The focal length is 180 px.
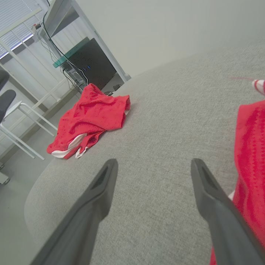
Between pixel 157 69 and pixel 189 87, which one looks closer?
pixel 189 87

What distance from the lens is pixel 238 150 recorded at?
0.335 ft

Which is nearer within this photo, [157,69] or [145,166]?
[145,166]

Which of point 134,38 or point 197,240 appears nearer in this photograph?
point 197,240

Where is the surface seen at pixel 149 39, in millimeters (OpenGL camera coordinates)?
(76, 410, -838)

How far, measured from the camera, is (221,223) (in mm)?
62

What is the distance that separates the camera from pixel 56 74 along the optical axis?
278.5 cm

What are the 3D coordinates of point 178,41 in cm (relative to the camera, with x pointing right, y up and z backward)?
(18.6, 36.9, -75.4)

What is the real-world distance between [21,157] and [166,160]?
261.9cm

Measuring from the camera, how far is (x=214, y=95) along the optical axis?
222 millimetres

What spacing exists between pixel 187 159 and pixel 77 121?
260mm

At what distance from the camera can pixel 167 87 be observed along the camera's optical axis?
1.067ft

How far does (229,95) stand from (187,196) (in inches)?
5.15

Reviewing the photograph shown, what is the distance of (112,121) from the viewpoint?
329mm

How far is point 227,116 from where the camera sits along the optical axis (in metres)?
0.182

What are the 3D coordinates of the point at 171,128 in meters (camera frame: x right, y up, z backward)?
(0.048, 0.004, -0.225)

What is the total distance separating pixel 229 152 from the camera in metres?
0.150

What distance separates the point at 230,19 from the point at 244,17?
0.043 m

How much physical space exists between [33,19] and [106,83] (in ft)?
5.021

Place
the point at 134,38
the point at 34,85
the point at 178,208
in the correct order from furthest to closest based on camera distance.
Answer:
the point at 34,85
the point at 134,38
the point at 178,208

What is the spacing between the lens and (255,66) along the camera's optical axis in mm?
218

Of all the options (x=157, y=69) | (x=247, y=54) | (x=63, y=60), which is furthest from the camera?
(x=63, y=60)

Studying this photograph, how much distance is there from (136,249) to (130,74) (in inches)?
40.72
